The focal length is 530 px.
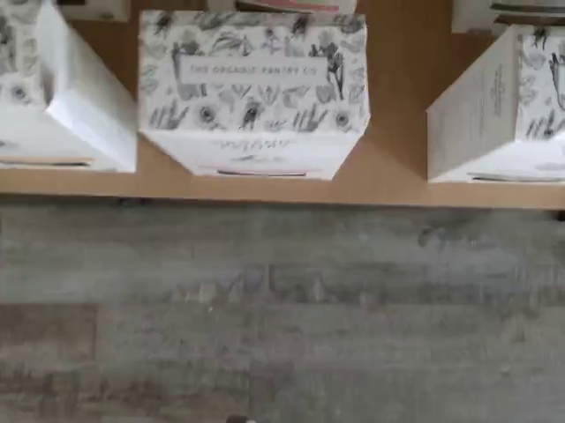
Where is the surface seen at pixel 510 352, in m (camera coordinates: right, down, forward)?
(0.215, 0.128, 0.523)

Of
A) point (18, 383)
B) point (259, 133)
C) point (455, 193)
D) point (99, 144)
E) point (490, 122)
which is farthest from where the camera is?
point (18, 383)

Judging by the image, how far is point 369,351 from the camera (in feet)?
1.706

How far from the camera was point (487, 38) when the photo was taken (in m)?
0.470

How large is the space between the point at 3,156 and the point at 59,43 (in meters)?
0.135

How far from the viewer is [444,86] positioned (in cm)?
46.7

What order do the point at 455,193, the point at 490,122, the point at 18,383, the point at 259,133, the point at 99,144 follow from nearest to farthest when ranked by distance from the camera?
the point at 259,133 → the point at 490,122 → the point at 99,144 → the point at 455,193 → the point at 18,383

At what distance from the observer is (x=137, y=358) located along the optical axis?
1.692 ft

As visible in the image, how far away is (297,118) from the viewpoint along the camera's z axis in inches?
11.01

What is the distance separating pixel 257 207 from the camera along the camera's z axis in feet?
1.742

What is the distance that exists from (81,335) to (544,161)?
1.407 ft

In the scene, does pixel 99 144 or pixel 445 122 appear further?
pixel 445 122

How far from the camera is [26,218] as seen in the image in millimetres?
524

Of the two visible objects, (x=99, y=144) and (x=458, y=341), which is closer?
(x=99, y=144)

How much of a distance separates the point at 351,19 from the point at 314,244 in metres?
0.278

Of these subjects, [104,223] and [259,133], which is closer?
[259,133]

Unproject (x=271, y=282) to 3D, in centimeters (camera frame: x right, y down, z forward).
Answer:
(-1.8, 6.1, 52.4)

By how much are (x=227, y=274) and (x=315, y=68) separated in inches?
11.40

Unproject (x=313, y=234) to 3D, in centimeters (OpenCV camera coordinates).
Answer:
(2.4, 1.4, 53.0)

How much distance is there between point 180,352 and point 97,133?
9.73 inches

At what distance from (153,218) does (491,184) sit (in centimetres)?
31.7

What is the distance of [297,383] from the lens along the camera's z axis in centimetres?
51.6

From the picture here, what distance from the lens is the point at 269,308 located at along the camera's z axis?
0.522 metres
